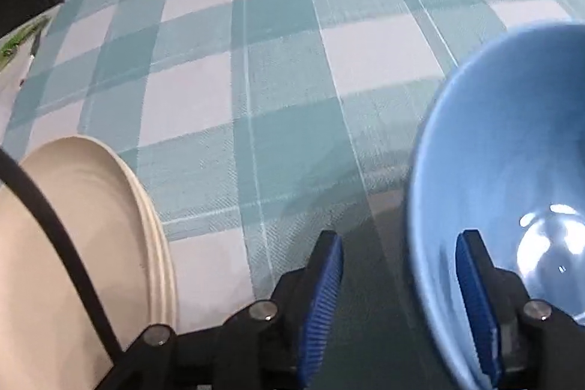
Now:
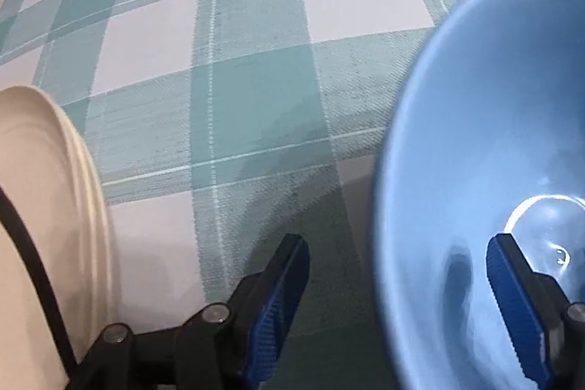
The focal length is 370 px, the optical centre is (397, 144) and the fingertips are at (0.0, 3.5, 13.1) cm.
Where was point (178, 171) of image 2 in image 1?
[228, 211]
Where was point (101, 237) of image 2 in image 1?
[166, 270]
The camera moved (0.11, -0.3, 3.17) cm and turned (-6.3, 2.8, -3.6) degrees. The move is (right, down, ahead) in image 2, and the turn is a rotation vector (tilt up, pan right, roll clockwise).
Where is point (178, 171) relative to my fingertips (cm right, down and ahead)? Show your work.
Same point in image 1: (228, 211)
Lens distortion: too large to triangulate
Estimated depth ≈ 16.4 cm
Right of the camera ≈ -11.2 cm
Down from the camera ≈ 1.4 cm
From the fingertips = (right, down, depth) - fingertips = (-11.2, 1.4, 16.4) - (0.0, 3.5, 13.1) = (-11.2, -2.1, 3.3) cm
Would the fingertips close on that exact spot? no
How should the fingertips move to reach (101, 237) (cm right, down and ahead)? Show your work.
Same point in image 1: (166, 270)
Lens distortion: too large to triangulate
Estimated depth ≈ 11.2 cm
Right of the camera ≈ -12.2 cm
Down from the camera ≈ 3.8 cm
From the fingertips = (right, down, depth) - fingertips = (-12.2, 3.8, 11.2) - (0.0, 3.5, 13.1) = (-12.2, 0.3, -1.9) cm
Would the fingertips close on that exact spot? no
